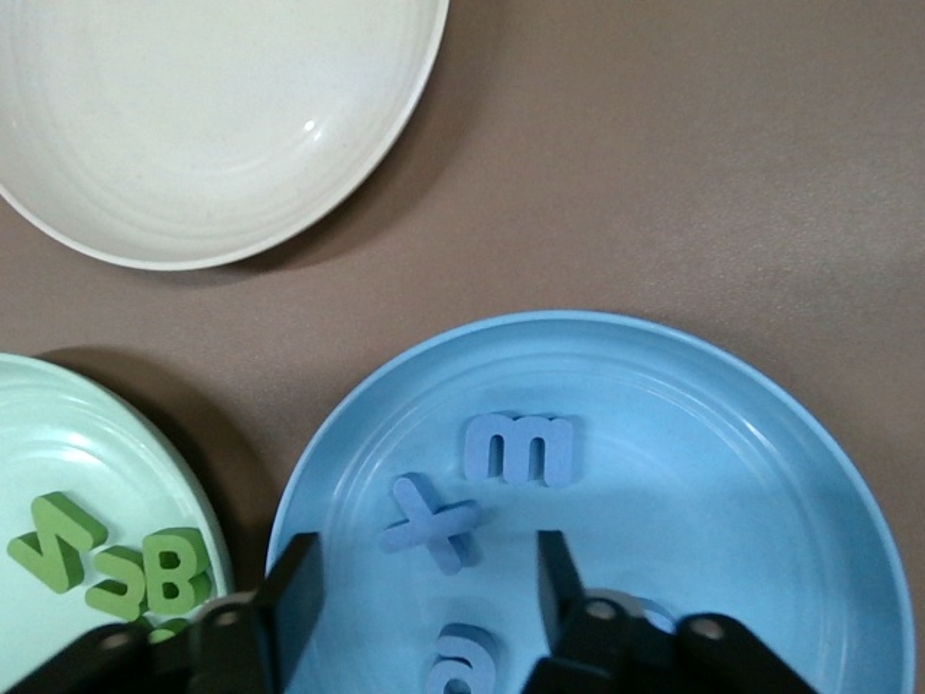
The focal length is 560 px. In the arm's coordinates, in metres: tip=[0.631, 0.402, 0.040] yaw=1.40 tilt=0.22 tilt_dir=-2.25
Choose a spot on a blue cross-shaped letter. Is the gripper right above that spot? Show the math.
Blue cross-shaped letter: at (431, 527)
Spot straight below the gripper: (452, 517)
Gap right in the picture ≈ -0.007 m
Gap up in the picture ≈ -0.004 m
Picture right, in the arm's axes = (cos(yaw), sin(yaw)) = (cos(1.40), sin(1.40)) = (0.170, 0.985)
Picture up, in the arm's axes = (-sin(yaw), cos(yaw)) = (-0.985, 0.170)
Move = gap right * picture right + gap up * picture up = -0.007 * (0.170, 0.985) + (-0.004) * (-0.985, 0.170) = (0.003, -0.008) m
Goal = tip + move = (0.631, 0.402) + (0.003, -0.008) = (0.634, 0.394) m
Distance to move = sqrt(0.003^2 + (-0.008)^2) = 0.009 m
Lined up (within 0.02 m)? 0.009 < 0.02, so yes
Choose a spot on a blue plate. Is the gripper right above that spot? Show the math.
Blue plate: at (711, 499)
Spot straight below the gripper: (452, 517)
Gap right in the picture ≈ 0.088 m
Gap up in the picture ≈ 0.009 m
Picture right, in the arm's axes = (cos(yaw), sin(yaw)) = (cos(1.40), sin(1.40)) = (0.170, 0.985)
Picture up, in the arm's axes = (-sin(yaw), cos(yaw)) = (-0.985, 0.170)
Move = gap right * picture right + gap up * picture up = 0.088 * (0.170, 0.985) + 0.009 * (-0.985, 0.170) = (0.006, 0.088) m
Goal = tip + move = (0.631, 0.402) + (0.006, 0.088) = (0.637, 0.490) m
Distance to move = sqrt(0.006^2 + 0.088^2) = 0.088 m
Lined up (within 0.02 m)? 0.088 >= 0.02, so no
